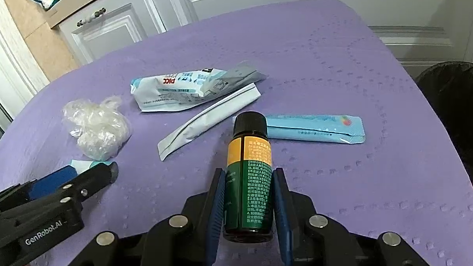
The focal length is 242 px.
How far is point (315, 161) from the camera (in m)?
0.146
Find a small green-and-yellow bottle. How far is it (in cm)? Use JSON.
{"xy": [248, 177], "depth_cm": 11.0}
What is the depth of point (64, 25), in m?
0.557
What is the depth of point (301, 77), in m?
0.211
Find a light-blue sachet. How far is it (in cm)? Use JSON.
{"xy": [313, 130], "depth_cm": 15.2}
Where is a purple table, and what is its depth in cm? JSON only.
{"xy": [366, 196], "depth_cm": 12.0}
